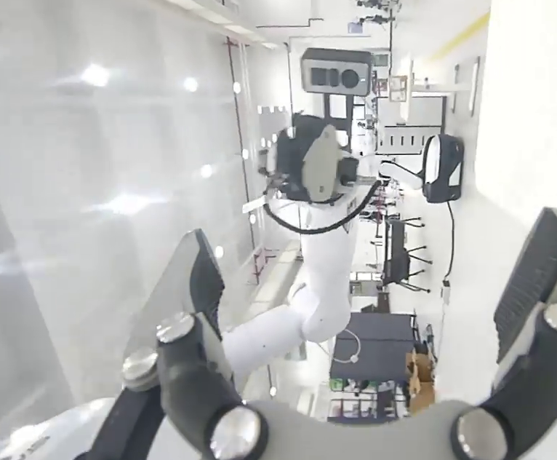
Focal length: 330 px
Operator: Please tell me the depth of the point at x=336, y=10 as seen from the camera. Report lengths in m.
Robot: 6.431 m
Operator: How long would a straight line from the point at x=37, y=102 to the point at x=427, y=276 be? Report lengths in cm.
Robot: 536.1 cm
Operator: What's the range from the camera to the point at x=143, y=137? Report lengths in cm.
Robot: 588.0 cm
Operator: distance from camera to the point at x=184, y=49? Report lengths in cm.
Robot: 663.5 cm
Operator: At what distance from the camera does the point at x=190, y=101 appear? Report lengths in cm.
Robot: 668.8 cm
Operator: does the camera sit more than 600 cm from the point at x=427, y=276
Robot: no
